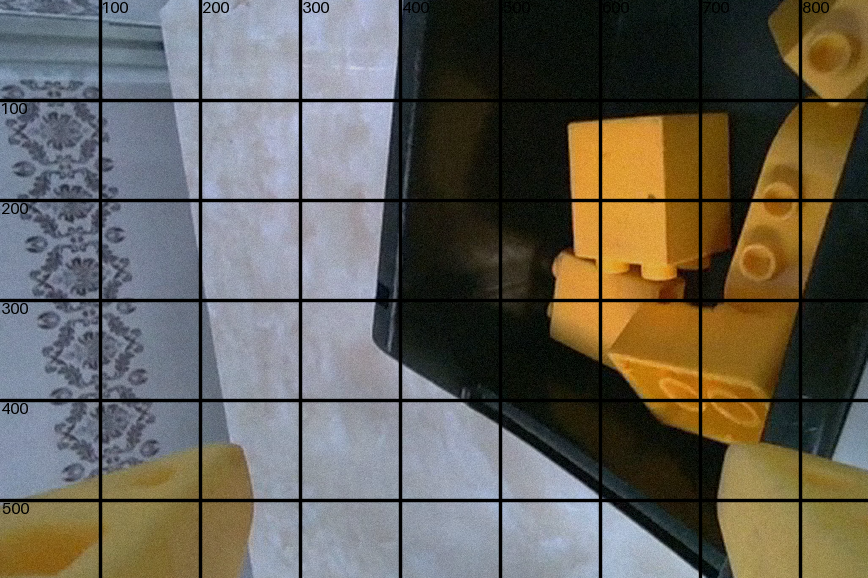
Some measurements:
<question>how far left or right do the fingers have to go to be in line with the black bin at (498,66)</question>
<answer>It's 0.5 cm to the right.</answer>
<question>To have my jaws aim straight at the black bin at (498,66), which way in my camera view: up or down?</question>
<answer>Move up in the image.</answer>
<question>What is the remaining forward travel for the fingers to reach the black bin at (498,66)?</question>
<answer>11.1 cm in the pointing direction.</answer>
